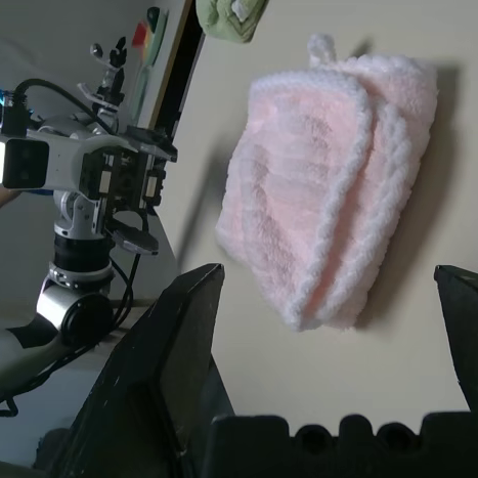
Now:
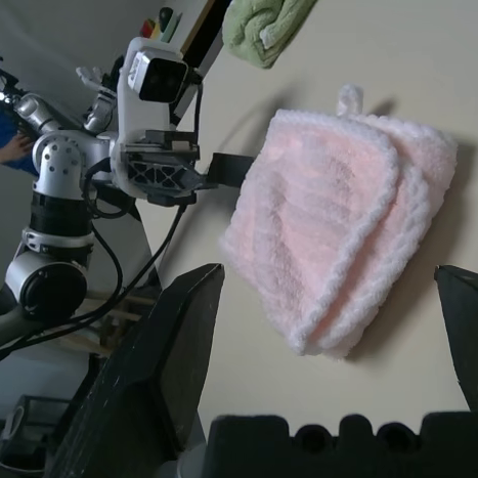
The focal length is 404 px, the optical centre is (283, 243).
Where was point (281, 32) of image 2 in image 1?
[253, 0]
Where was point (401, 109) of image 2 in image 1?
[378, 46]
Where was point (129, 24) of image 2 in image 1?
[120, 32]
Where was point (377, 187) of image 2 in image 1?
[352, 136]
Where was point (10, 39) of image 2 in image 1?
[13, 72]
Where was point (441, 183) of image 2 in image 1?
[423, 117]
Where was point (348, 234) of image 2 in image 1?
[327, 193]
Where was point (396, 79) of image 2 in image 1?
[370, 18]
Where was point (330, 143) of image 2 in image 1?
[303, 101]
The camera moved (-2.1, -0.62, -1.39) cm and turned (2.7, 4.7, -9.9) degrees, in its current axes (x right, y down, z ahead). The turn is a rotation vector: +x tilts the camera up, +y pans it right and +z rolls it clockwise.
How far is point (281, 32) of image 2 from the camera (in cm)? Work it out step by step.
Match in image 1: (253, 0)
Lens distortion: small
Without the rotation = (253, 0) rotated by (-2.7, -4.7, 9.9) degrees = (261, 20)
Shift in x = 261 - 281 = -20 px
Pixels from centre = 261 - 283 = -22 px
Depth = (focal length * move right - pixels from centre * move ahead) / shift = (404 * (-2.1) - (-22) * (-1.39)) / (-20) = (-848.4 - 30.58) / (-20) = -878.98 / (-20) = 43.9 cm
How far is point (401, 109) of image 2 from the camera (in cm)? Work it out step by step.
Match in image 1: (378, 46)
Lens distortion: small
Without the rotation = (378, 46) rotated by (-2.7, -4.7, 9.9) degrees = (372, 88)
Shift in x = 372 - 401 = -29 px
Pixels from centre = 372 - 283 = 89 px
Depth = (focal length * move right - pixels from centre * move ahead) / shift = (404 * (-2.1) - 89 * (-1.39)) / (-29) = (-848.4 - (-123.71)) / (-29) = -724.69 / (-29) = 25.0 cm
